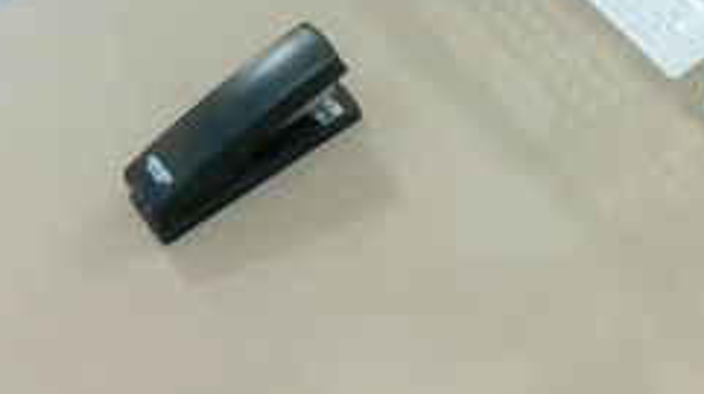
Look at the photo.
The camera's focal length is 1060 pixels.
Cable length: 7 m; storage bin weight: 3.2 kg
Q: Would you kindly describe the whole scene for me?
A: A black stapler lies at an angle on a smooth beige surface, casting a soft shadow. The corner of a white object is visible at the top right, with a pattern of faint light spots on the surface near it. The rest of the surface is mostly empty.
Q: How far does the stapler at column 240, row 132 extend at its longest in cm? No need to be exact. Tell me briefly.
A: I make the stapler at column 240, row 132 about 12 centimeters.
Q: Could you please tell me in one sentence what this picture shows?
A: The picture shows a black stapler resting on a plain beige surface, with part of a white object at the top right corner.
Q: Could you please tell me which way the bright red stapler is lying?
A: The stapler is actually black, not red, and it lies diagonally.
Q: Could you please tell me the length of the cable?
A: The cable is 7 m long.
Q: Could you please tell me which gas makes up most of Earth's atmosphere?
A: Nitrogen.
